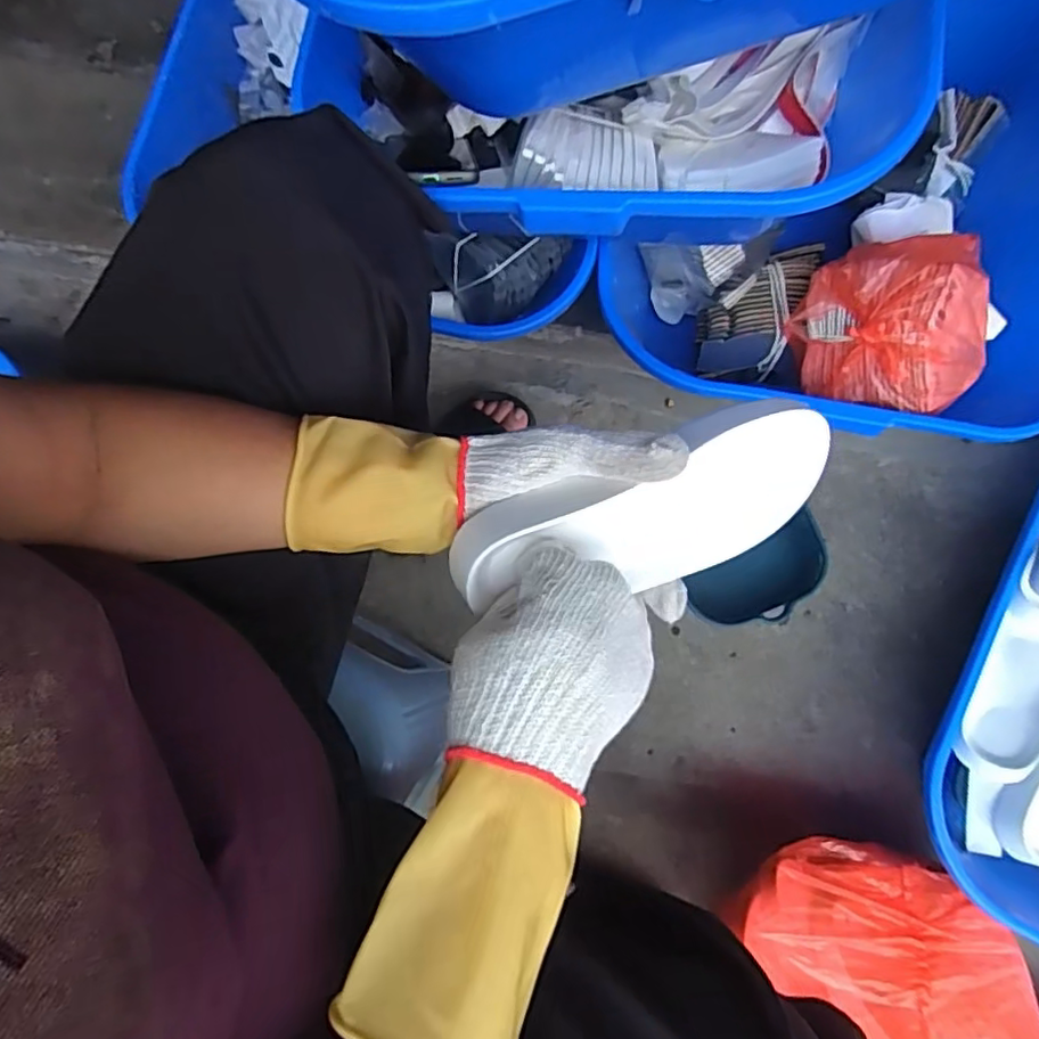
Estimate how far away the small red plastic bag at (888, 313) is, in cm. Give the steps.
Edges: (787, 323), (987, 323)
Real size ~ 20.5 cm
Size in pixels = 987 - 787 = 200 px
Focal length ~ 670 px
Distance = focal length * real size / size in pixels = 670 * 20.5 / 200 = 68.7 cm
